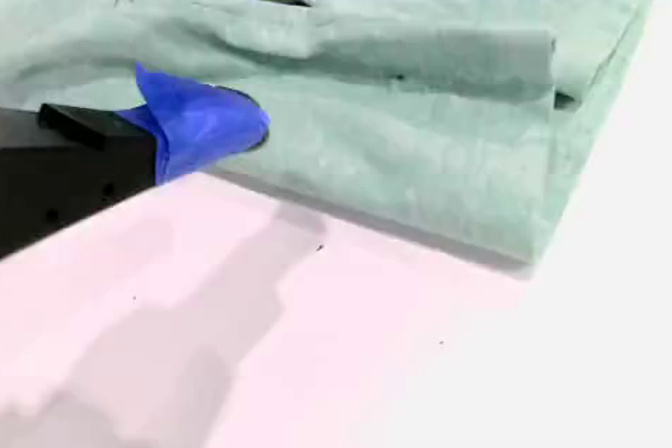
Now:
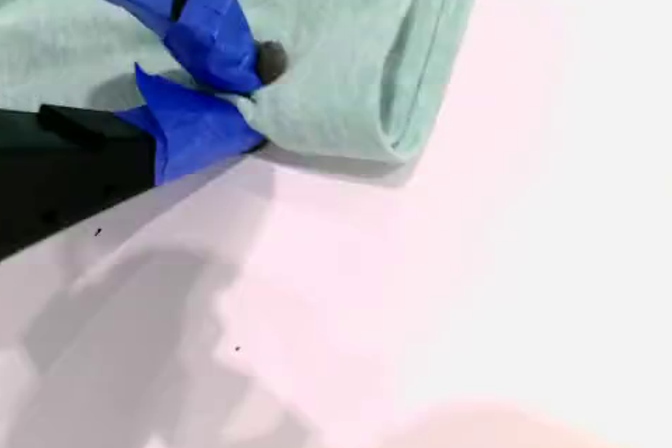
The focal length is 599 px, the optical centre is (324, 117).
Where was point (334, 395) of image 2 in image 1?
[464, 397]
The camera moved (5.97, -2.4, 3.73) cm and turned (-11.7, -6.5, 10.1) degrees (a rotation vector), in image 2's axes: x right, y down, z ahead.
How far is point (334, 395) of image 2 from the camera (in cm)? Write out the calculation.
In image 1: (464, 397)
Lens distortion: too large to triangulate
Depth by eye ~ 11.9 cm
